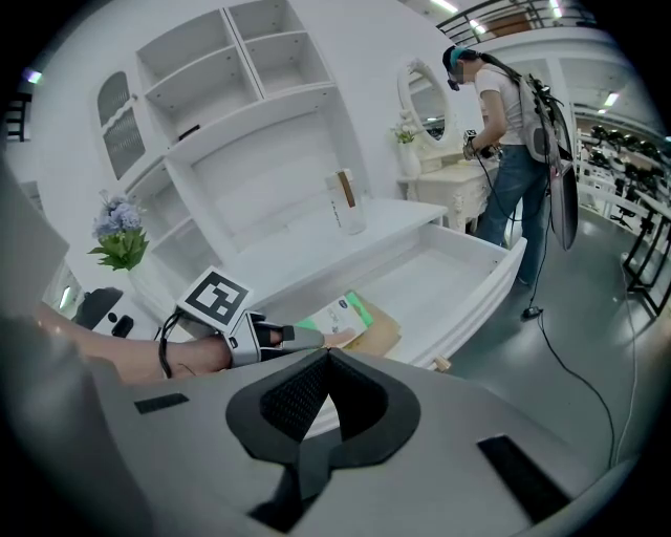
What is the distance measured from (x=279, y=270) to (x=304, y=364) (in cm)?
33.3

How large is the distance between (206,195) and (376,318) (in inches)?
34.45

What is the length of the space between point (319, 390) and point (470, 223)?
2.147 m

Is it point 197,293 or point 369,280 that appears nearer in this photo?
point 197,293

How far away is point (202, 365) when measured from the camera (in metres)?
0.116

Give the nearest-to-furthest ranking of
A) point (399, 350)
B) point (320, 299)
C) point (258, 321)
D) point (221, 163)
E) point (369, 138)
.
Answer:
point (258, 321)
point (399, 350)
point (320, 299)
point (221, 163)
point (369, 138)

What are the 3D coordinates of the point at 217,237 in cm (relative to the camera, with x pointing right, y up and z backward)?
(-49.0, 13.2, -57.5)

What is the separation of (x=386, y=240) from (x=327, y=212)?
1.384ft

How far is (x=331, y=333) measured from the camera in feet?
0.845

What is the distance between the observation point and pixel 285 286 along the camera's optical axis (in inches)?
12.27

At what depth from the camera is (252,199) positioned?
2.292 ft

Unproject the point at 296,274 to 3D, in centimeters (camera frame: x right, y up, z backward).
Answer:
(-8.3, -1.2, -34.0)

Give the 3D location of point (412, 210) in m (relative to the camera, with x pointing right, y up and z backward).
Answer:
(0.233, 0.174, -0.428)

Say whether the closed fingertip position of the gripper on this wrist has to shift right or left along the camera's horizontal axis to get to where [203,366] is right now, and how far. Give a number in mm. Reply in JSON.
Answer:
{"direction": "left", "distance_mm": 122}

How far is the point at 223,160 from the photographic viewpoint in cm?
57.2

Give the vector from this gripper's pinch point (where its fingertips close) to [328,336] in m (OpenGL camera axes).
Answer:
(-0.002, -0.058, -0.144)

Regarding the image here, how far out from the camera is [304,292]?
406mm

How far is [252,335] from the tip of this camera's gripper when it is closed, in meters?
0.085

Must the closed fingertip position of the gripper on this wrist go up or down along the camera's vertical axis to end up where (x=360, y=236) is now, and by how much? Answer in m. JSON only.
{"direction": "up", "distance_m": 0.133}

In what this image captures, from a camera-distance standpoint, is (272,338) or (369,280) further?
(369,280)

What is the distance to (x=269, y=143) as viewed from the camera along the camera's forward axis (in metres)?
0.615

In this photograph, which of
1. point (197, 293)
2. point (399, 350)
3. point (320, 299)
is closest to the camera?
point (197, 293)

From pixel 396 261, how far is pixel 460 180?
60.6cm

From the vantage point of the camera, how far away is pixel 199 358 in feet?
0.381

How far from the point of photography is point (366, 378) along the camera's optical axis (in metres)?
0.070

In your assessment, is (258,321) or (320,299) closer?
(258,321)

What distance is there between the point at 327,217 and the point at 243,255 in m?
0.395
